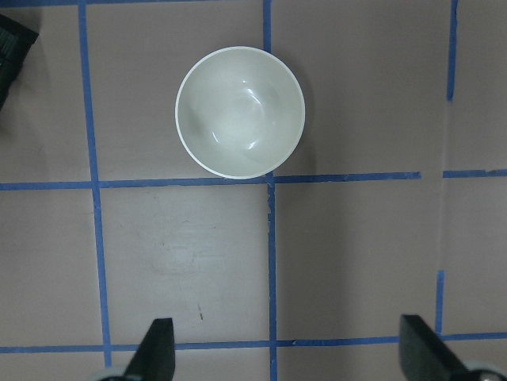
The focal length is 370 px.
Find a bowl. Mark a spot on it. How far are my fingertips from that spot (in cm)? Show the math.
Where the fingertips would meet: pixel (284, 324), depth ≈ 16.0 cm
Bowl: pixel (240, 110), depth ≈ 49.1 cm
Ahead = object depth − fingertip depth = 49.1 − 16.0 = 33.1 cm
Right of the fingertips ≈ -3.3 cm
Down from the fingertips ≈ -16.6 cm
Straight-line distance = √(ahead² + right² + down²) = √(33.1² + (-3.3)² + (-16.6)²) = 37.2 cm
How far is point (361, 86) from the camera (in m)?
0.488
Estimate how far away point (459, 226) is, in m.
0.512
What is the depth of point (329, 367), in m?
0.535
